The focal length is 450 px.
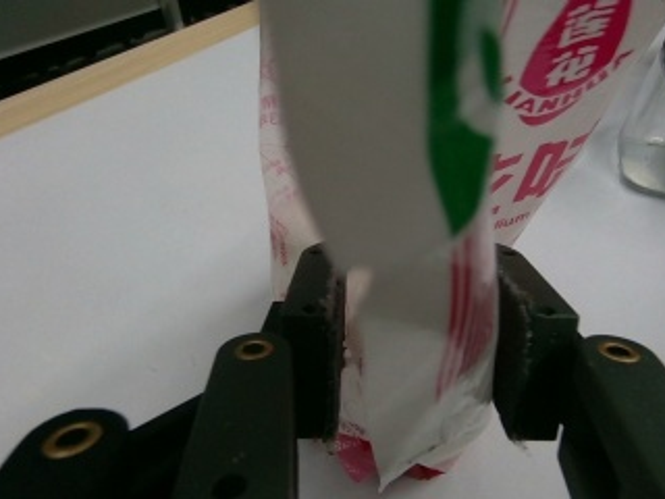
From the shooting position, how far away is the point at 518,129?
9.6 cm

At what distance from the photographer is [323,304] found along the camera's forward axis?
0.077m

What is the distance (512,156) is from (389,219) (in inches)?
2.18

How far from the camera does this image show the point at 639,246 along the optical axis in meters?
0.230

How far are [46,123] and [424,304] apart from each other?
1.147 feet

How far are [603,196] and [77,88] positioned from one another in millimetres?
421

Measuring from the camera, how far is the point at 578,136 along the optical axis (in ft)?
0.332

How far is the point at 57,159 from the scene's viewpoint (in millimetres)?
296

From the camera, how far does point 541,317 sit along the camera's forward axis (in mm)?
71

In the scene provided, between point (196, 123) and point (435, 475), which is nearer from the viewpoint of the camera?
point (435, 475)

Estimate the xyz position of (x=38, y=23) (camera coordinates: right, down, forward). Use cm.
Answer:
(-94.1, -72.5, 150.8)

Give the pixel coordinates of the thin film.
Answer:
[416,344]

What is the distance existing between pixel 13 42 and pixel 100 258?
5.501ft

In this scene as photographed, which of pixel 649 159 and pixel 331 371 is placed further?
pixel 649 159

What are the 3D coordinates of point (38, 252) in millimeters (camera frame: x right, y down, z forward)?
(-149, 2, 238)

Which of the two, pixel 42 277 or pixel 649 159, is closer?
pixel 42 277

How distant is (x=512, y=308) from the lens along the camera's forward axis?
7.8cm

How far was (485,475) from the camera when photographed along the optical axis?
156mm
